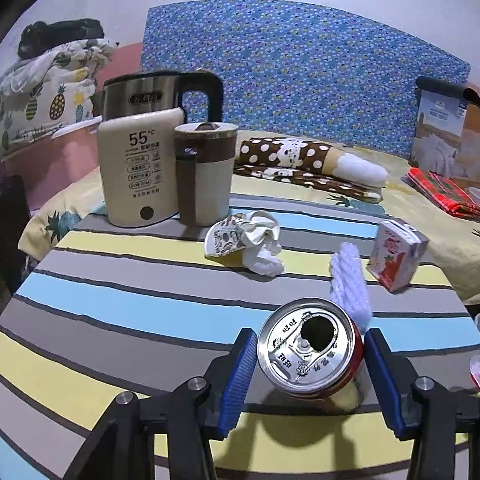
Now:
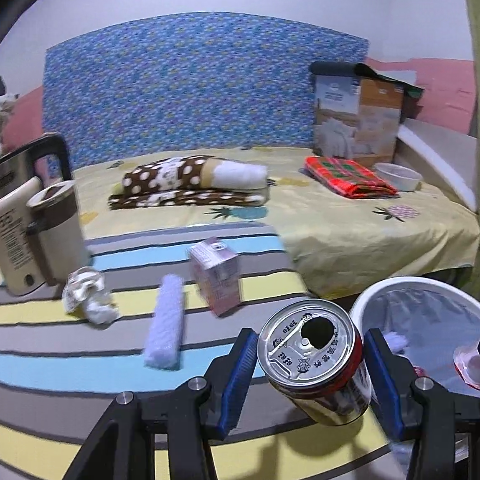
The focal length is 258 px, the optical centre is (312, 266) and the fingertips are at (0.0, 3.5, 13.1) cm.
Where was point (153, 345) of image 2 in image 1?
[355, 304]
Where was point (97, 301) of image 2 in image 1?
[269, 251]
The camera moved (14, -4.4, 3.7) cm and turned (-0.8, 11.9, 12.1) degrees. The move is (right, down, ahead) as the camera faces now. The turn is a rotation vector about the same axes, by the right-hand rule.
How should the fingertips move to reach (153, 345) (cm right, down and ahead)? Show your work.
Same point in image 1: (355, 304)
Lens distortion: too large to triangulate
Estimated depth ≈ 20.1 cm
Right of the camera ≈ -15.0 cm
Down from the camera ≈ 7.4 cm
From the fingertips = (right, down, depth) - fingertips = (-15.0, 7.4, 20.1) - (0.0, 3.5, 13.1) = (-15.0, 3.9, 7.0) cm
Would the fingertips close on that exact spot? no
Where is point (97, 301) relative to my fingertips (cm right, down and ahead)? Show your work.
Same point in image 1: (269, 251)
Lens distortion: too large to triangulate
Estimated depth ≈ 21.1 cm
Right of the camera ≈ -23.9 cm
Down from the camera ≈ 3.9 cm
From the fingertips = (right, down, depth) - fingertips = (-23.9, 3.9, 21.1) - (0.0, 3.5, 13.1) = (-23.9, 0.4, 8.0) cm
Would the fingertips close on that exact spot? no
